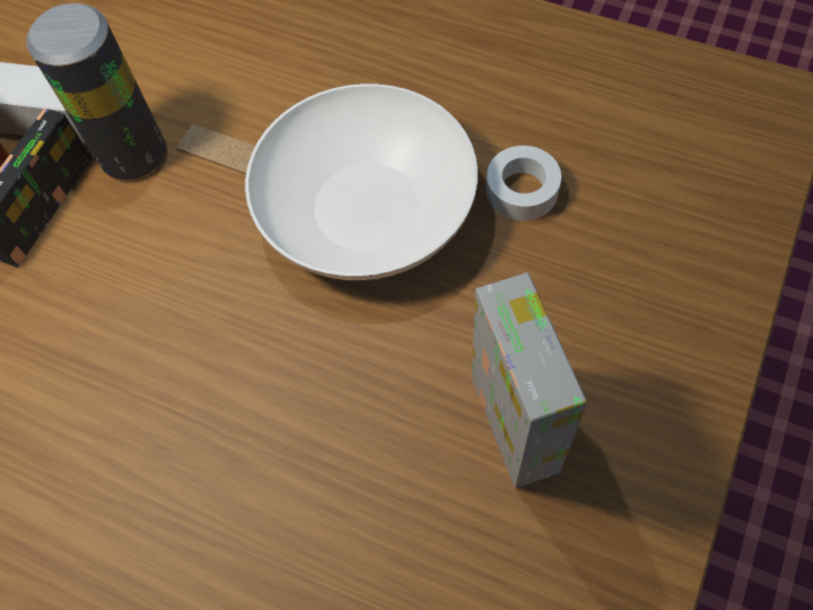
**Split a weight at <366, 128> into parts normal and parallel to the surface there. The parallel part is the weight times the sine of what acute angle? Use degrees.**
36

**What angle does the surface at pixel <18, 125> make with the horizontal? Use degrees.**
90

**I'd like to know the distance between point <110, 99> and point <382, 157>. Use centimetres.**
20

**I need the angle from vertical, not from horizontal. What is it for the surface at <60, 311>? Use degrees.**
90

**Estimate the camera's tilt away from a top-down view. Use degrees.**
27

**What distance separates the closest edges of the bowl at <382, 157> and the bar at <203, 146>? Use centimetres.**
3

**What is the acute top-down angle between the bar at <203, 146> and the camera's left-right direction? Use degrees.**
24

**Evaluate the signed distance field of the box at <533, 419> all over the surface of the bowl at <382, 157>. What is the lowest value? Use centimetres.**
7

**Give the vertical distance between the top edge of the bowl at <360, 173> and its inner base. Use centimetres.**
4

